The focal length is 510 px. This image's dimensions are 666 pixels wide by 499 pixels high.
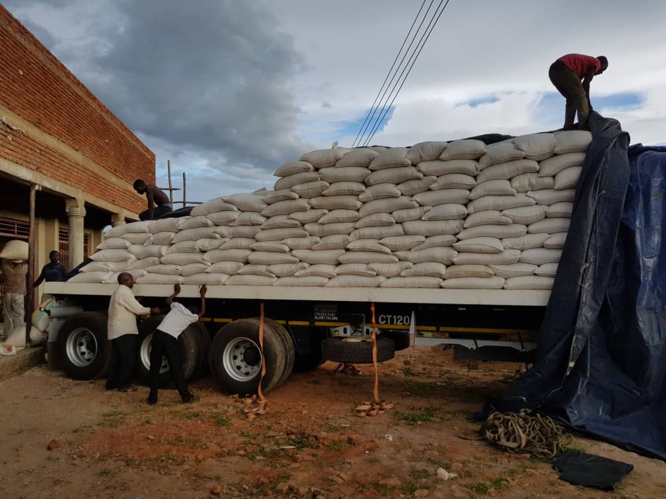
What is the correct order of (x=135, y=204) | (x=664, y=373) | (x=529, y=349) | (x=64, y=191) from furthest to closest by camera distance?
1. (x=135, y=204)
2. (x=64, y=191)
3. (x=529, y=349)
4. (x=664, y=373)

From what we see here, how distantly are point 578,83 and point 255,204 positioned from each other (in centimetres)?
402

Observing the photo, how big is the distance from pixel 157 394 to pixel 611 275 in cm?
512

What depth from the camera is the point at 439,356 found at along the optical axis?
31.5ft

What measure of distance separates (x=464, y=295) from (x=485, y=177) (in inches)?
50.9

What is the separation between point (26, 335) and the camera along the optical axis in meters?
7.99

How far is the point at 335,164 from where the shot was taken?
236 inches

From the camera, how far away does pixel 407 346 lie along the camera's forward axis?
249 inches

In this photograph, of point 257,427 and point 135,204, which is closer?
point 257,427

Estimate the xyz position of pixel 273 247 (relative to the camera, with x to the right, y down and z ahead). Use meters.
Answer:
(-0.72, -0.03, 6.11)

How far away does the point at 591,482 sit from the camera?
360 cm

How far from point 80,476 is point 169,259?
327 centimetres

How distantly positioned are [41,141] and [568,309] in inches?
397

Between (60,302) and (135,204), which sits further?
(135,204)

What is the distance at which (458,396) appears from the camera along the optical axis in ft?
21.1

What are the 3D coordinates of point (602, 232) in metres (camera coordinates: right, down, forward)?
(2.50, -0.16, 4.72)

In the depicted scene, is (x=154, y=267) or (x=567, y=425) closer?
(x=567, y=425)

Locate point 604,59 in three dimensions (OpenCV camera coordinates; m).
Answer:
(3.31, -2.32, 6.21)

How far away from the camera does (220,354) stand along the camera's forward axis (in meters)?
6.23

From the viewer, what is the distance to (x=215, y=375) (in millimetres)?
6301

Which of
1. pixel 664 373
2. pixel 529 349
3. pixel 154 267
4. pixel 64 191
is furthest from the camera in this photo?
pixel 64 191

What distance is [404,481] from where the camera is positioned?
3676 millimetres

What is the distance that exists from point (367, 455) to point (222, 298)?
2872mm
